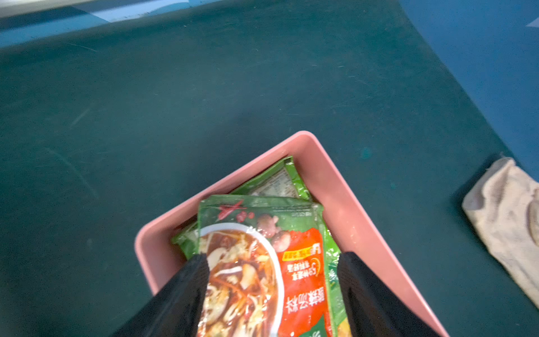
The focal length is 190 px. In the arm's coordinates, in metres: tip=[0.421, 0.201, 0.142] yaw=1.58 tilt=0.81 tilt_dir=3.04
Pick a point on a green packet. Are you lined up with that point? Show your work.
Green packet: pixel (268, 295)
Going straight down, the gripper lands at: (266, 258)
Error right in the image: about 0.002 m
Error up in the image: about -0.025 m
Image right, in the arm's axes = (cos(yaw), sin(yaw)) = (cos(1.58), sin(1.58)) = (-0.009, 1.000)
Image up, in the arm's axes = (-sin(yaw), cos(yaw)) = (-1.000, -0.009)
Move = error right * image right + error up * image up = 0.002 * (-0.009, 1.000) + (-0.025) * (-1.000, -0.009) = (0.025, 0.002) m
New position = tip + move = (0.421, 0.201) + (0.025, 0.002) = (0.446, 0.203) m
Length of the move = sqrt(0.025^2 + 0.002^2) = 0.025 m
Lined up (within 0.02 m)? 0.025 >= 0.02, so no
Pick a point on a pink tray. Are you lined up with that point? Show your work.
Pink tray: pixel (321, 176)
Going straight down, the gripper lands at: (266, 258)
Error right in the image: about 0.053 m
Error up in the image: about 0.068 m
Image right, in the arm's axes = (cos(yaw), sin(yaw)) = (cos(1.58), sin(1.58)) = (-0.009, 1.000)
Image up, in the arm's axes = (-sin(yaw), cos(yaw)) = (-1.000, -0.009)
Move = error right * image right + error up * image up = 0.053 * (-0.009, 1.000) + 0.068 * (-1.000, -0.009) = (-0.068, 0.052) m
New position = tip + move = (0.421, 0.201) + (-0.068, 0.052) = (0.353, 0.253) m
Length of the move = sqrt((-0.068)^2 + 0.052^2) = 0.086 m
Lined up (within 0.02 m)? 0.086 >= 0.02, so no
